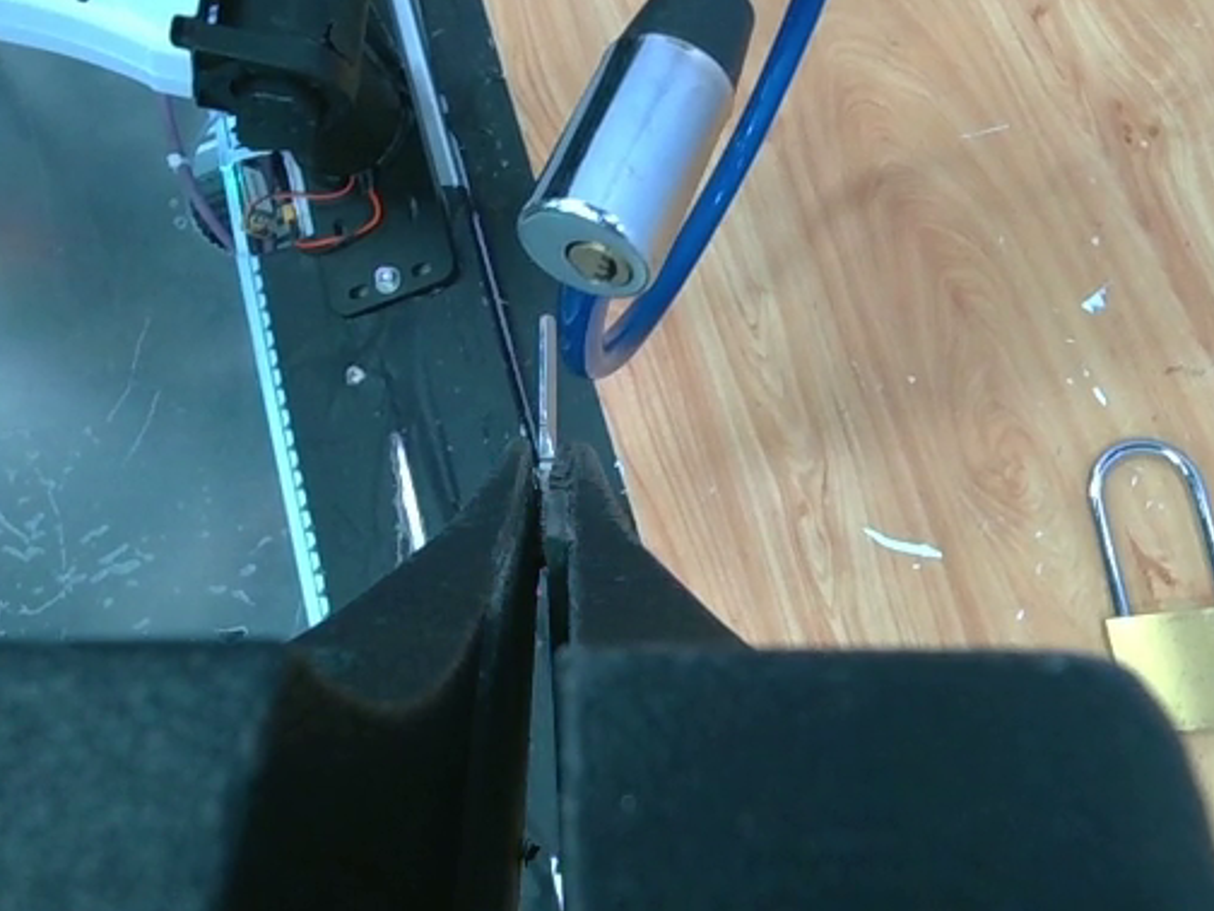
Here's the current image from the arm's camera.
> Someone behind the camera is looking at the chrome cylinder seen at 600,218. Which way should they turn their head to see the brass padlock, right or left? Format: JSON
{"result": "right"}
> Which way, left or right in the image, would the brass padlock be shoved if the chrome cylinder seen at 600,218 were pushed straight into it? Format: JSON
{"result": "right"}
> By the rule that equal-sized things look smaller with distance, which of two equal-sized objects at these positions would seem largest, the brass padlock or the chrome cylinder seen at 600,218? Format: JSON
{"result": "the chrome cylinder"}
